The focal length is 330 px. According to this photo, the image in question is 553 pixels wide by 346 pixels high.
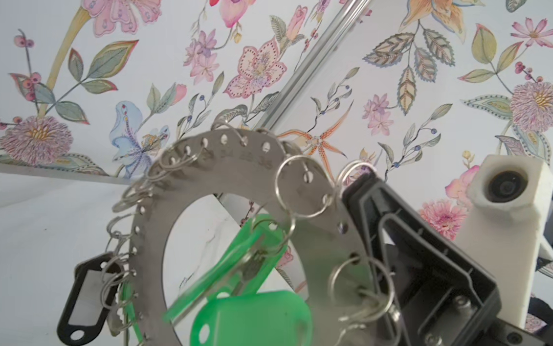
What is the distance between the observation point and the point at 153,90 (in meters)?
0.60

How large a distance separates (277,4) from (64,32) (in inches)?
14.91

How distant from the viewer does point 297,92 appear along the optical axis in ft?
2.86

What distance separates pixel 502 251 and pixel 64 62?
532 millimetres

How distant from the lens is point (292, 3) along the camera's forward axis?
2.297ft

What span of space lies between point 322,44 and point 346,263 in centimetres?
80.3

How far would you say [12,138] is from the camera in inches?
19.03

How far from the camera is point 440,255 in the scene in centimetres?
12.9

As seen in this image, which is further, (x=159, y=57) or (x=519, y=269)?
(x=159, y=57)

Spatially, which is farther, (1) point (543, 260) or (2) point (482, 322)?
(1) point (543, 260)

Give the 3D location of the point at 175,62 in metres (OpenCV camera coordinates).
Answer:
(-0.171, -0.173, 0.594)

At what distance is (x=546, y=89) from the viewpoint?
0.65m

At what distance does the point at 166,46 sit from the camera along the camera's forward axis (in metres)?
0.56

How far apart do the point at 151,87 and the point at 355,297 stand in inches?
21.97

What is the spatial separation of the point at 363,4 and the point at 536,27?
37.1cm

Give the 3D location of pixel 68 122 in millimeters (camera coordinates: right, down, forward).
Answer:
(-312, -68, 524)

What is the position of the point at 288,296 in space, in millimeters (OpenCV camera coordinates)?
(5, 48, 132)

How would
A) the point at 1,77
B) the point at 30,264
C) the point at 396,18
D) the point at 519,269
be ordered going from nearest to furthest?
1. the point at 519,269
2. the point at 30,264
3. the point at 1,77
4. the point at 396,18

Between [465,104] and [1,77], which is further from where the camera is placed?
[465,104]

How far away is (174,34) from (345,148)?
17.67 inches

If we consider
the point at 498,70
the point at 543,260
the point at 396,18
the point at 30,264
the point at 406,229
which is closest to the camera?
the point at 406,229

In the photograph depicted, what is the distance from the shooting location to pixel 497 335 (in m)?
0.14

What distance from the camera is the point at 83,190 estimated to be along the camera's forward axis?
1.749 feet
